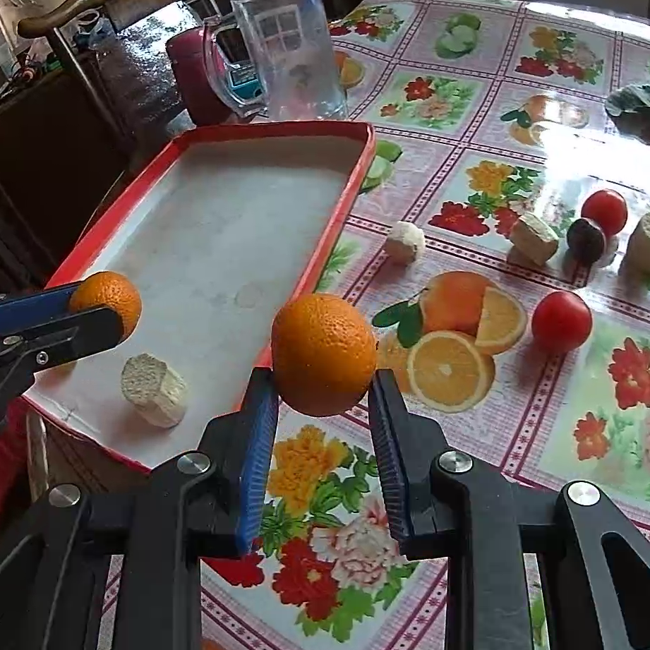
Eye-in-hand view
In image terms, the vertical direction the red-rimmed white tray at (x=231, y=220) must move to reach the small orange fruit at (x=322, y=341) is down.
toward the red-rimmed white tray at (x=231, y=220), the camera-relative depth direction for the small orange fruit at (x=322, y=341): farther
